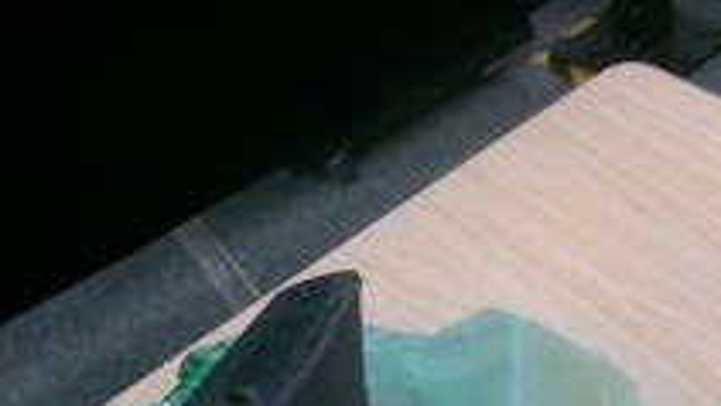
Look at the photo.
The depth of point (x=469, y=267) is 42.9 cm.
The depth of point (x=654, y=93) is 49.5 cm.
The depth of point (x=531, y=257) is 42.0 cm.
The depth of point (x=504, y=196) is 46.4 cm.
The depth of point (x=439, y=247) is 44.8 cm.
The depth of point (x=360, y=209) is 145.0 cm.
